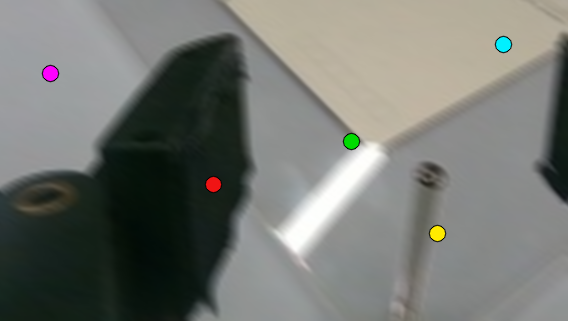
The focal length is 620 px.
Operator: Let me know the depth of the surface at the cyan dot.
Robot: 0.256 m.
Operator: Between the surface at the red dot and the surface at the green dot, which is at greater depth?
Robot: The surface at the green dot.
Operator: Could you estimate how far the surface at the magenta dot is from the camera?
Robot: 0.265 m.
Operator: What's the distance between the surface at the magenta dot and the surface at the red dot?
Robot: 0.198 m.
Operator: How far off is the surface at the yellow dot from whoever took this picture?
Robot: 0.198 m.
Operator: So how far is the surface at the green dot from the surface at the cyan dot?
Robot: 0.086 m.
